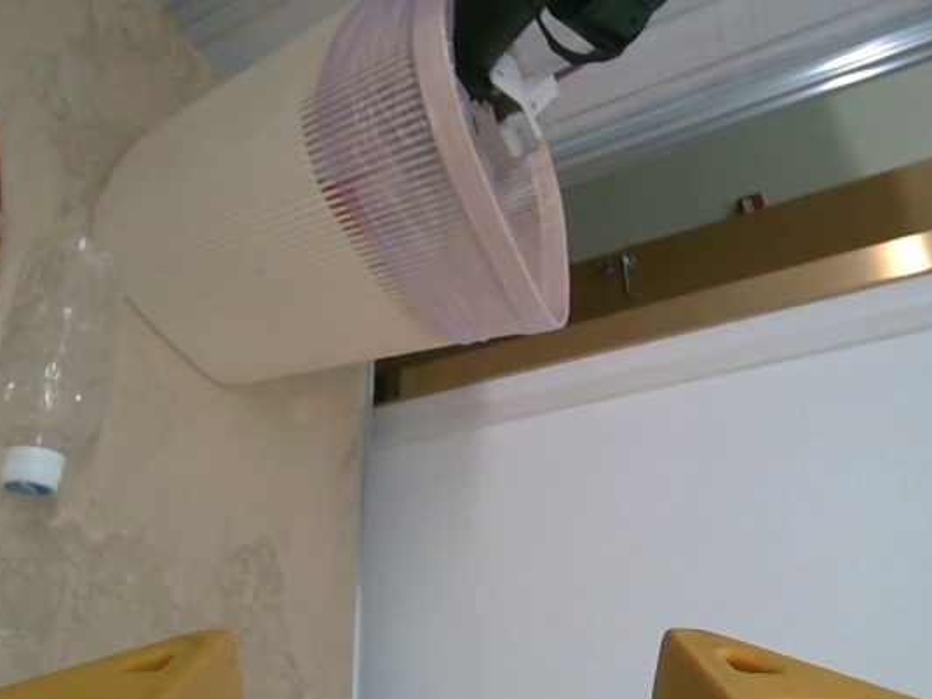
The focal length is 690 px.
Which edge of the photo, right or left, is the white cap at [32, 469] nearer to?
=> left
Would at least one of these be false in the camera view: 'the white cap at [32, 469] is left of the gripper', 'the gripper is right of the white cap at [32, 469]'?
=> no
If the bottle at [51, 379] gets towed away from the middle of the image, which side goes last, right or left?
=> right
